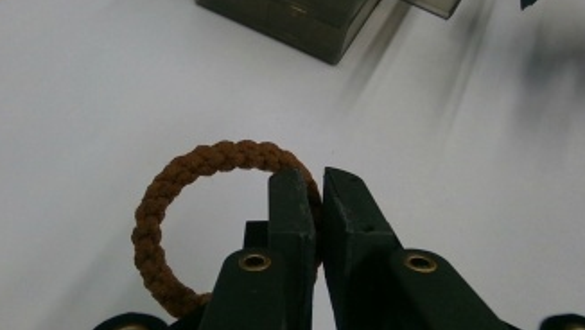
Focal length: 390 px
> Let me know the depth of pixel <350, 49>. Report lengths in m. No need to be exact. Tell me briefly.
Pixel <350, 49> lies at roughly 0.33 metres from the camera.
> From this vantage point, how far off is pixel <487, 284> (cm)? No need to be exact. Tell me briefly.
From the viewpoint of this photo, pixel <487, 284> is 24 centimetres away.
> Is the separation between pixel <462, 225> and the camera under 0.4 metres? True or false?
True
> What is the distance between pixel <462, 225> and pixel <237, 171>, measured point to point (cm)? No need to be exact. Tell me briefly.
Pixel <237, 171> lies at a distance from pixel <462, 225> of about 15 centimetres.
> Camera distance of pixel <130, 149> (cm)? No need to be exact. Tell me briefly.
From the viewpoint of this photo, pixel <130, 149> is 25 centimetres away.
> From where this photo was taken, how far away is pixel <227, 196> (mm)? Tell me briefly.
The distance from the camera to pixel <227, 196> is 240 millimetres.
